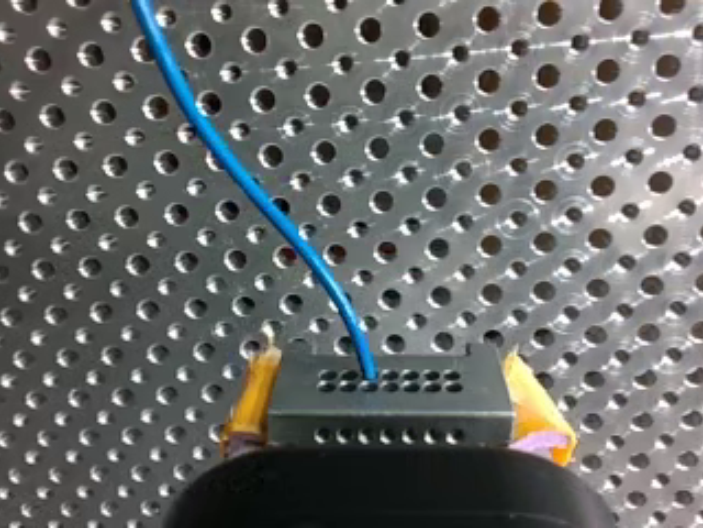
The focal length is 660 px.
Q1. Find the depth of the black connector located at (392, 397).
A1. 0.111 metres

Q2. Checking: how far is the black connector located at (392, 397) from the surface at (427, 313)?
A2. 0.154 metres

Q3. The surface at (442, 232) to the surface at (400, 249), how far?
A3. 0.018 metres

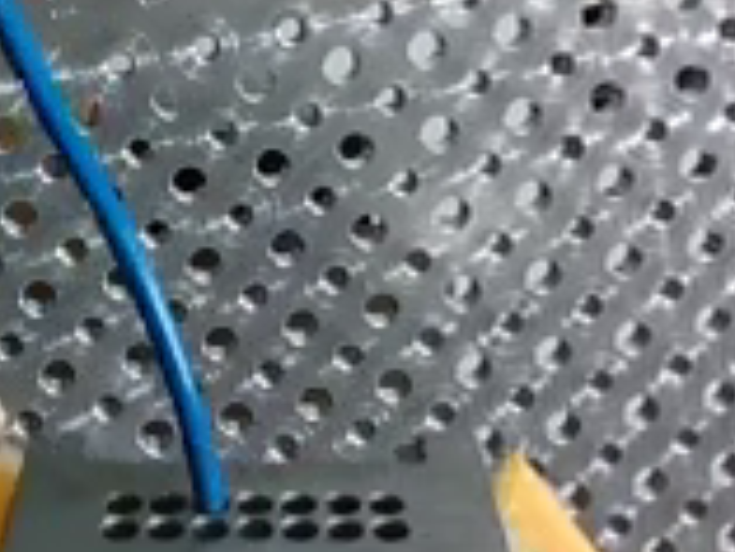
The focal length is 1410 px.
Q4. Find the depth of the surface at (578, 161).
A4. 0.341 metres

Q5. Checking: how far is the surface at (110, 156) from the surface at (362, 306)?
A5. 0.071 metres

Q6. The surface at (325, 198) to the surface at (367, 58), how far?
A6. 0.035 metres

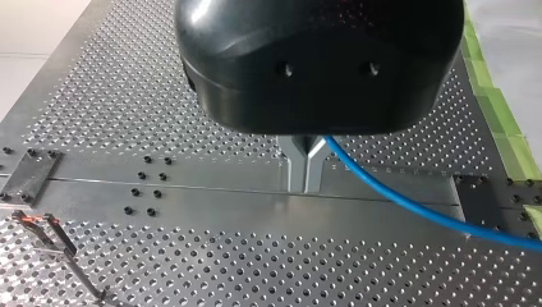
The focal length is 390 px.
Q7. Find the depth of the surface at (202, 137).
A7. 0.610 metres

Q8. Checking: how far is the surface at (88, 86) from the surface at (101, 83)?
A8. 0.021 metres

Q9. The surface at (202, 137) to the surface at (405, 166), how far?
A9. 0.313 metres

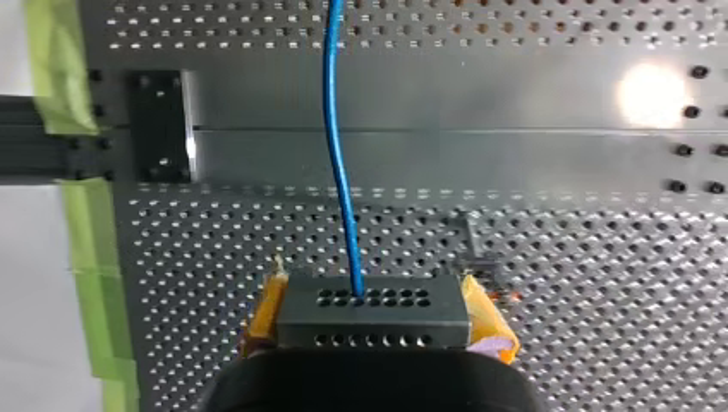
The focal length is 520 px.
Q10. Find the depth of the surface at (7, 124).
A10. 0.480 metres

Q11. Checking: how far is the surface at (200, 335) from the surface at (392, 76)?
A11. 0.315 metres

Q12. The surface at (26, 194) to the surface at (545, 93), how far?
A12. 0.483 metres

